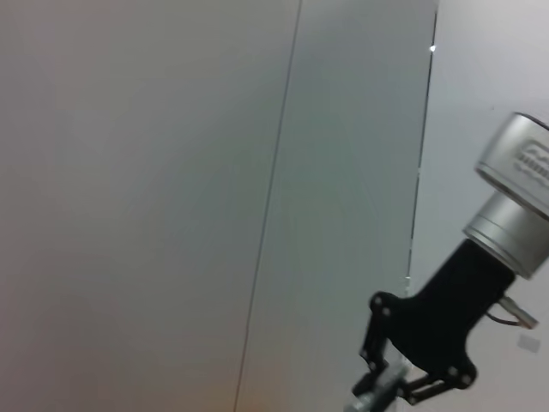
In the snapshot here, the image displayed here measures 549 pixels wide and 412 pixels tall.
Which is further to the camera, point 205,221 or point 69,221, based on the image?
point 205,221

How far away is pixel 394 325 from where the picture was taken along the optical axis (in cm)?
43.8

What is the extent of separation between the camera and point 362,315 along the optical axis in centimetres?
80.7

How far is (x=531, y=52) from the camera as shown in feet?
2.960

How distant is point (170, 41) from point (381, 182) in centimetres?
45.6

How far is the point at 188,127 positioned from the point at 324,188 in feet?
0.846

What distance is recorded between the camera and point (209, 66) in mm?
564

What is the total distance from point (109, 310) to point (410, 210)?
625 mm

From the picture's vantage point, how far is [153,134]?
50.5 cm

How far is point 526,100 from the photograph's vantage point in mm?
887

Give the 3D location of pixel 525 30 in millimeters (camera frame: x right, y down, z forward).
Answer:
(447, -310, 918)

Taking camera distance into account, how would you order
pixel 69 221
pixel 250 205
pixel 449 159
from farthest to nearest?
pixel 449 159 → pixel 250 205 → pixel 69 221

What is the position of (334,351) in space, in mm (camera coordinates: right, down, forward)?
(94, 204, 745)

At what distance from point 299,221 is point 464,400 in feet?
1.355

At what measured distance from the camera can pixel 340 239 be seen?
762 mm

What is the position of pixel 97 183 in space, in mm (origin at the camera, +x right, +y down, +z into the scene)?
(-150, -22, 459)

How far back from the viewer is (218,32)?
576 mm

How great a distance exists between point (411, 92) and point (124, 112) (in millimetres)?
616

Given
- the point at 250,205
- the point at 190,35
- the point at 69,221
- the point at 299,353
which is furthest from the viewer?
the point at 299,353

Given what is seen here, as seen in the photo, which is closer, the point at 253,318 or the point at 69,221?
the point at 69,221

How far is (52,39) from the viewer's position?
1.411ft

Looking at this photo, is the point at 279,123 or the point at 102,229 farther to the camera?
the point at 279,123

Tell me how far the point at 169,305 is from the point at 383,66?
22.13 inches
